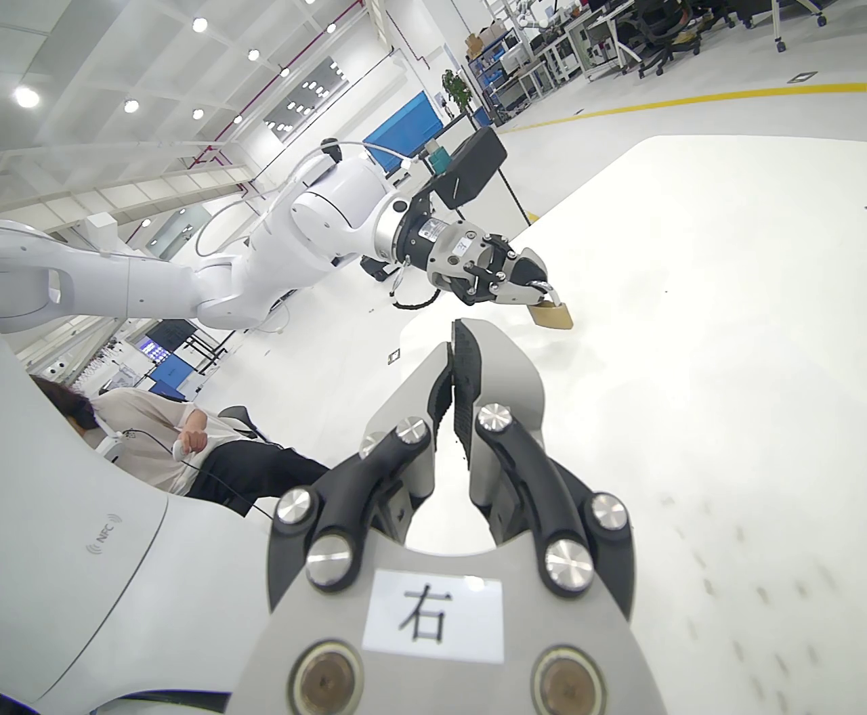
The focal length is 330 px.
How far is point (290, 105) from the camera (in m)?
5.277
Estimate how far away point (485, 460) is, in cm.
8.7
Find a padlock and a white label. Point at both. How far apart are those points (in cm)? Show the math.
Padlock: at (552, 316), depth ≈ 34.4 cm
White label: at (416, 614), depth ≈ 5.3 cm
Offset across the image ≈ 14.8 cm
Depth offset = 34.4 − 5.3 = 29.1 cm
Total distance = √(offset across the image² + depth offset²) = √(14.8² + 29.1²) = 32.6 cm
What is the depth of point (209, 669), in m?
0.275
